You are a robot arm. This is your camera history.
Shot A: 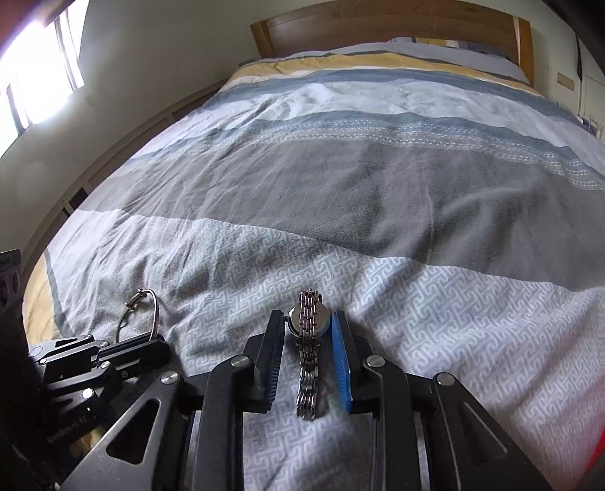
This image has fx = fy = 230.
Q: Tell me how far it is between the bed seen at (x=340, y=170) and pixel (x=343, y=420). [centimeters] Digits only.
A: 19.0
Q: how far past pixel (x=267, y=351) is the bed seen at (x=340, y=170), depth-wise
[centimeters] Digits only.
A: 11.3
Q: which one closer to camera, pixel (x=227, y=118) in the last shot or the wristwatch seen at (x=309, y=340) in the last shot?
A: wristwatch seen at (x=309, y=340) in the last shot
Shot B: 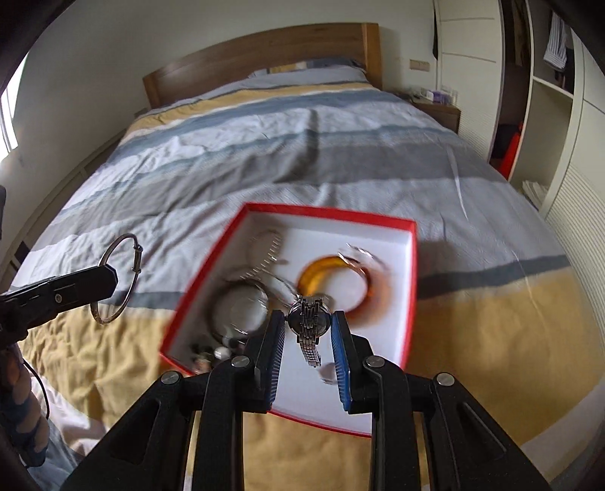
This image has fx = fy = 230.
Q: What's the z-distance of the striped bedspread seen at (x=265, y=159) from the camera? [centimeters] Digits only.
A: 43.2
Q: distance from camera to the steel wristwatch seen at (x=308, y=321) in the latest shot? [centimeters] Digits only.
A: 11.7
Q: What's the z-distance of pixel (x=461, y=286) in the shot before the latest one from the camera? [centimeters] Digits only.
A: 10.7
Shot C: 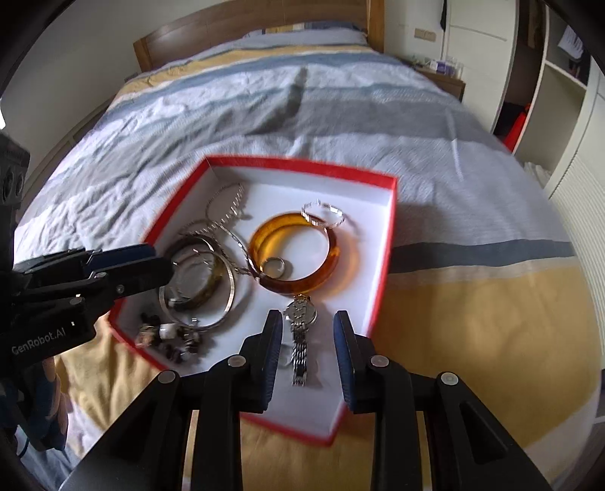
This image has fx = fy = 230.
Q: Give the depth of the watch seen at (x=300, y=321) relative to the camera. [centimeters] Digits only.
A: 15.9
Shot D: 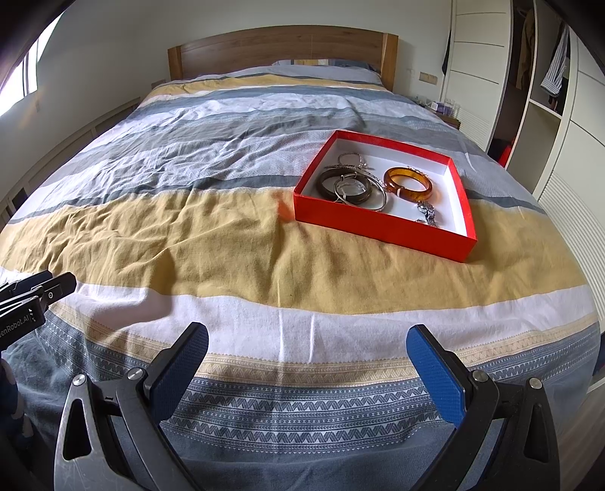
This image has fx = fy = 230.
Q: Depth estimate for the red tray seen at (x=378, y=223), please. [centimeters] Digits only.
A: 22.4
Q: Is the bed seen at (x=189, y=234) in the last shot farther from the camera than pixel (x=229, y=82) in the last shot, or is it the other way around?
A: pixel (x=229, y=82) in the last shot
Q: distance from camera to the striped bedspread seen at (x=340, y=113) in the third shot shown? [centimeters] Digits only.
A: 32.2
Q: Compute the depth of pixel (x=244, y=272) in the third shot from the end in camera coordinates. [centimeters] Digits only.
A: 25.6
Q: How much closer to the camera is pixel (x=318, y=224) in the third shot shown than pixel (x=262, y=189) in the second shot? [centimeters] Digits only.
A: 14.0
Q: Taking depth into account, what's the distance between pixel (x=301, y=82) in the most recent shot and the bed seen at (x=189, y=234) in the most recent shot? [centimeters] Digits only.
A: 129.3
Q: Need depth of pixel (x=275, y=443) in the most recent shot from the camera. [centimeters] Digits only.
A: 11.5
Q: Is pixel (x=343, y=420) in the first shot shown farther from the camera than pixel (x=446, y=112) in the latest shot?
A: No.
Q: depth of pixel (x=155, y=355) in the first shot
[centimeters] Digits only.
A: 11.6
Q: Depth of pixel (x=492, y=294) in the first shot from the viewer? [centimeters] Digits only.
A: 9.7
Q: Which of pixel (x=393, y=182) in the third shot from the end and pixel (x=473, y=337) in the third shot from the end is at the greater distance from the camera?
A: pixel (x=393, y=182) in the third shot from the end
